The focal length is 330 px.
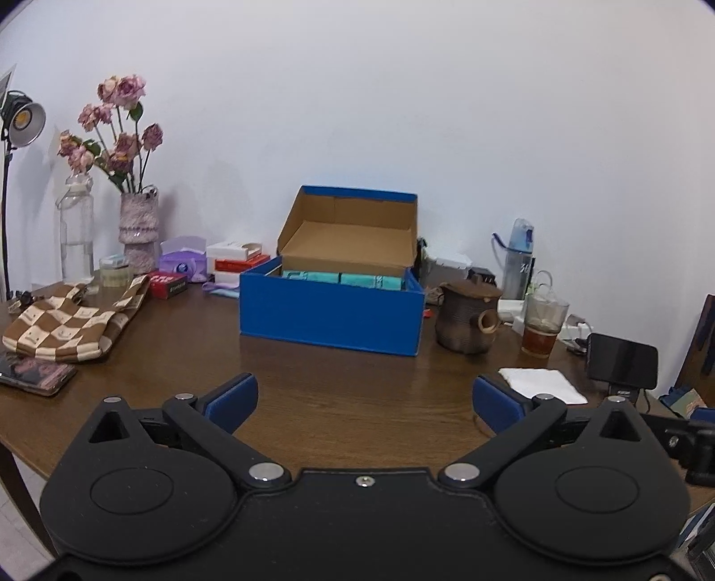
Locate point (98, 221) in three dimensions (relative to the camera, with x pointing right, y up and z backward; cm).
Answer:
(-93.2, 26.2, -86.9)

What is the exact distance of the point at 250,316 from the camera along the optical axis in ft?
1.65

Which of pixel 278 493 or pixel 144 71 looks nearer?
pixel 278 493

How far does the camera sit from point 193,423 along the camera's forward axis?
7.7 centimetres

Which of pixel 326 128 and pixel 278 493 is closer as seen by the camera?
pixel 278 493

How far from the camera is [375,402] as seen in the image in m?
0.38

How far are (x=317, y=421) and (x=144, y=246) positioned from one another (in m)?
0.77

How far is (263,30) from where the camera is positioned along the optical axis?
70.8cm

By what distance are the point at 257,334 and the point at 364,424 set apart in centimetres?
25.8

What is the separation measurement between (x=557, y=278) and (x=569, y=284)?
0.166 ft

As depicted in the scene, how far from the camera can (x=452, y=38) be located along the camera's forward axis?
27.18 inches

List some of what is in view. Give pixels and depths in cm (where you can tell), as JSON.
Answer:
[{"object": "white napkin", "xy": [541, 384], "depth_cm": 43.6}, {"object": "open blue shoebox", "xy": [331, 308], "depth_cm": 49.2}, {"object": "wooden table", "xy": [358, 393], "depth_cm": 39.2}, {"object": "dark phone", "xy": [34, 373]}, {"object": "clear glass bottle", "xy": [77, 232]}, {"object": "checkered brown-and-cream shopping bag", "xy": [67, 324]}]

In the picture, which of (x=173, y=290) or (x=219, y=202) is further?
(x=219, y=202)

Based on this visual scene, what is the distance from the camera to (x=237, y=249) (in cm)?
77.4

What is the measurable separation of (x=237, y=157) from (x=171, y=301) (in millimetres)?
449

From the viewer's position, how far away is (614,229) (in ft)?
2.59

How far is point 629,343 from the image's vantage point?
393mm

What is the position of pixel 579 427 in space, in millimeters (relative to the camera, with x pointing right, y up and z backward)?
(64, -40, -79)
